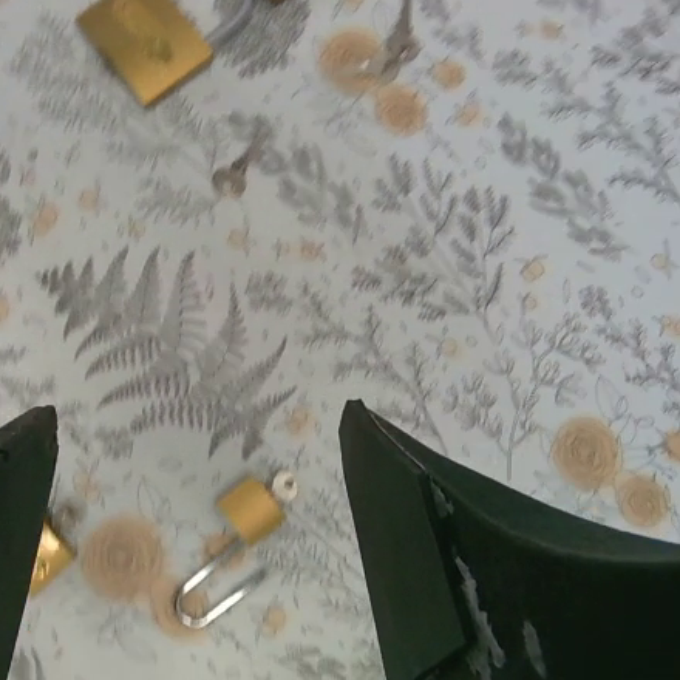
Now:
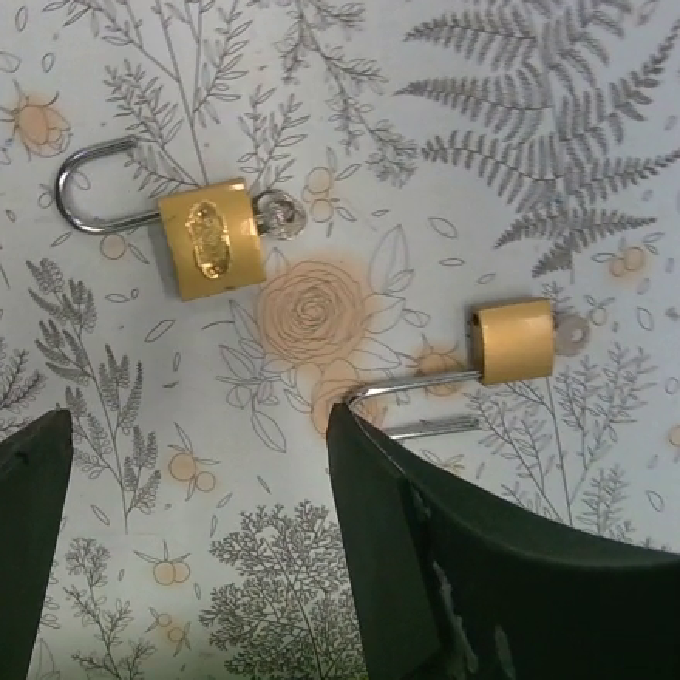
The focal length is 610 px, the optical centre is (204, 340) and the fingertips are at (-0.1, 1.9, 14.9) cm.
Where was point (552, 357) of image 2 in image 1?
[279, 507]
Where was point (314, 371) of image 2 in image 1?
[144, 594]
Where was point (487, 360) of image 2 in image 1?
[240, 529]
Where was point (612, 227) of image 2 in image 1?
[273, 406]
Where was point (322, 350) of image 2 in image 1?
[141, 578]
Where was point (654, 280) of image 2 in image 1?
[321, 420]
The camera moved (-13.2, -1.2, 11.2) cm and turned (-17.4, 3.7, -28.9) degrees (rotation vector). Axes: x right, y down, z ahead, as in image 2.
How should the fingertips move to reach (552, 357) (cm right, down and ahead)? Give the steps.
Match in image 1: (279, 507)
Lens distortion: small
With the camera's turn undone = (279, 507) rotated by (17.4, -3.7, 28.9) degrees = (197, 330)
Parallax in x = 197 - 552 = -355 px
Pixels from centre = 197 - 204 = -7 px
Depth = (focal length × move right - pixels from centre × move ahead) / parallax = (610 × (-13.2) - (-7) × 11.2) / (-355) = (-8052 - (-78.4)) / (-355) = -7973.6 / (-355) = 22.5 cm
Right of the camera ≈ 13.0 cm
Down from the camera ≈ 0.6 cm
From the fingertips = (right, down, depth) - fingertips = (13.0, 0.6, 22.5) - (-0.1, 1.9, 14.9) = (13.1, -1.3, 7.6) cm
Is that point where the fingertips would close? no
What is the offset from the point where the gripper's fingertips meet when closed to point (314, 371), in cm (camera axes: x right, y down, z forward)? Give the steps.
Match in image 1: (144, 594)
Lens distortion: small
With the camera's turn undone = (144, 594) rotated by (17.4, -3.7, 28.9) degrees = (45, 339)
Parallax in x = 45 - 314 = -269 px
Pixels from centre = 45 - 204 = -159 px
Depth = (focal length × move right - pixels from centre × move ahead) / parallax = (610 × (-13.2) - (-159) × 11.2) / (-269) = (-8052 - (-1780.8)) / (-269) = -6271.2 / (-269) = 23.3 cm
Right of the camera = (x - centre x) × depth / focal length = (314 - 204) × 23.3 / 610 = 4.2 cm
Down from the camera = (y - centre y) × depth / focal length = (371 - 340) × 23.3 / 610 = 1.2 cm
From the fingertips = (right, down, depth) - fingertips = (4.2, 1.2, 23.3) - (-0.1, 1.9, 14.9) = (4.3, -0.7, 8.4) cm
Is that point where the fingertips would close? no
